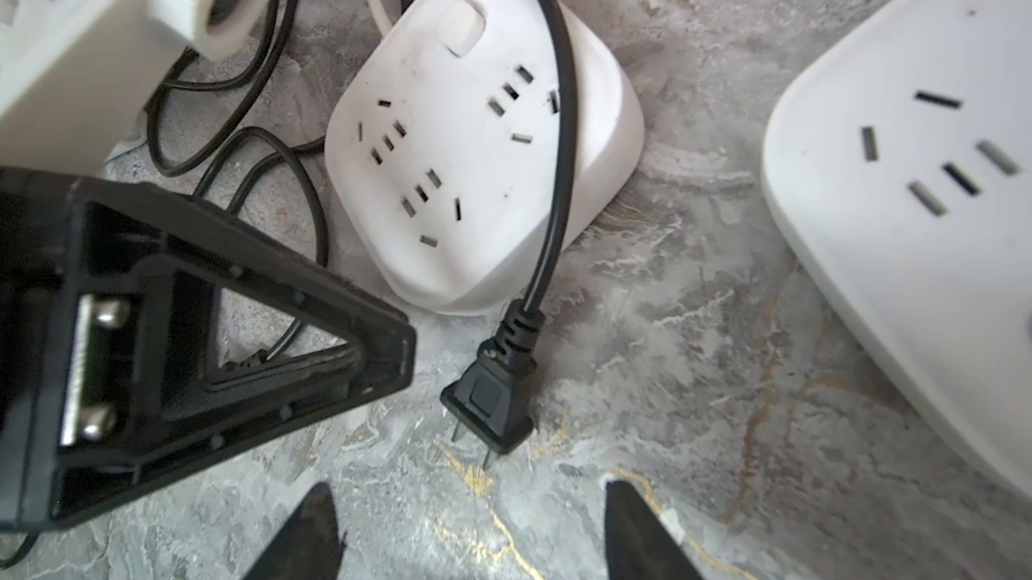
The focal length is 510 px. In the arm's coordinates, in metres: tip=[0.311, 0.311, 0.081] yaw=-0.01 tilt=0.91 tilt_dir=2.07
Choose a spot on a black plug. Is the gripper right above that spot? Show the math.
Black plug: at (485, 397)
Going straight down, the gripper lands at: (598, 468)
Gap right in the picture ≈ -0.027 m
Gap up in the picture ≈ 0.018 m
Picture right, in the arm's axes = (cos(yaw), sin(yaw)) = (cos(-0.01), sin(-0.01)) = (1.000, -0.010)
Picture up, in the arm's axes = (-sin(yaw), cos(yaw)) = (0.010, 1.000)
Move = gap right · picture right + gap up · picture up = -0.027 · (1.000, -0.010) + 0.018 · (0.010, 1.000) = (-0.027, 0.018) m
Target = tip + move = (0.311, 0.311) + (-0.027, 0.018) = (0.284, 0.329) m
Distance to move = √((-0.027)² + 0.018²) = 0.032 m
Lined up (within 0.02 m)? 0.032 ≥ 0.02, so no
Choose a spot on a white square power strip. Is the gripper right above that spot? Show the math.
White square power strip: at (445, 118)
Going straight down, the gripper lands at: (598, 468)
Gap right in the picture ≈ -0.034 m
Gap up in the picture ≈ 0.100 m
Picture right, in the arm's axes = (cos(yaw), sin(yaw)) = (cos(-0.01), sin(-0.01)) = (1.000, -0.010)
Picture up, in the arm's axes = (-sin(yaw), cos(yaw)) = (0.010, 1.000)
Move = gap right · picture right + gap up · picture up = -0.034 · (1.000, -0.010) + 0.100 · (0.010, 1.000) = (-0.033, 0.100) m
Target = tip + move = (0.311, 0.311) + (-0.033, 0.100) = (0.278, 0.411) m
Distance to move = √((-0.033)² + 0.100²) = 0.105 m
Lined up (within 0.02 m)? 0.105 ≥ 0.02, so no
